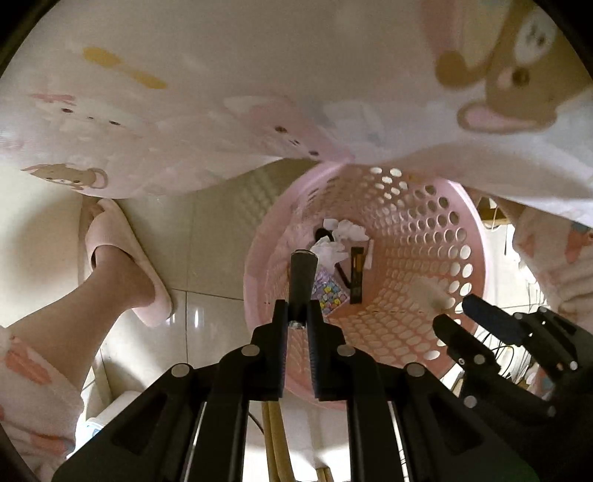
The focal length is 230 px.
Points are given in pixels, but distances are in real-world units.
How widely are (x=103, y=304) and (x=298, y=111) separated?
0.332 metres

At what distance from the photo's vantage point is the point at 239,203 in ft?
1.205

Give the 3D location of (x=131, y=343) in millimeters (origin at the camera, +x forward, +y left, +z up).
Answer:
(364, 353, -207)

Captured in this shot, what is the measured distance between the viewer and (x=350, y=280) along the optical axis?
0.381 m

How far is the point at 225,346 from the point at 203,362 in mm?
64

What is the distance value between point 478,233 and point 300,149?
197 mm

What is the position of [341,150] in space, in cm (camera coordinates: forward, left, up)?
(10.7, -2.3, 4.9)

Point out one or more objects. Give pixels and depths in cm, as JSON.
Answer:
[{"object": "cartoon-bear-print cloth", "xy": [259, 93], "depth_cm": 6.1}, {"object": "tiled floor", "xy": [208, 230], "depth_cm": 36.7}, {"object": "pink slipper", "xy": [110, 232], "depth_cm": 30.2}, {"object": "pink perforated basket", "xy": [437, 237], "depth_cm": 24.0}, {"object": "dark brown strip", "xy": [357, 274], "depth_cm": 38.0}]

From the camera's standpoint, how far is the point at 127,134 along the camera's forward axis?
10.1 centimetres

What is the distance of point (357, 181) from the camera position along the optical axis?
219mm

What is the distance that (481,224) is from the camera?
173 mm

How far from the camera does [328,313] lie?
0.371m

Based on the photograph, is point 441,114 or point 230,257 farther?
point 230,257

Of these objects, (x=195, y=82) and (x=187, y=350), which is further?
(x=187, y=350)

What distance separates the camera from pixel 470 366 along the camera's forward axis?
0.079m

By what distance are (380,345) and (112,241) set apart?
1.469 ft

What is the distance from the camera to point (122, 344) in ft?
1.190

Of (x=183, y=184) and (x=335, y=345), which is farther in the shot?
(x=183, y=184)
